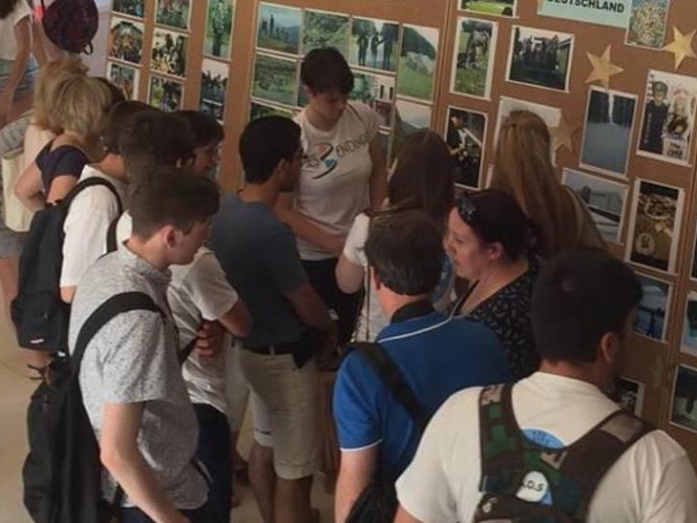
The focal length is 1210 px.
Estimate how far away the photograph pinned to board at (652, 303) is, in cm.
388.1
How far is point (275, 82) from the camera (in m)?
4.711
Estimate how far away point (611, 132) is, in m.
3.820
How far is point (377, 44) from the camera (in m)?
4.379
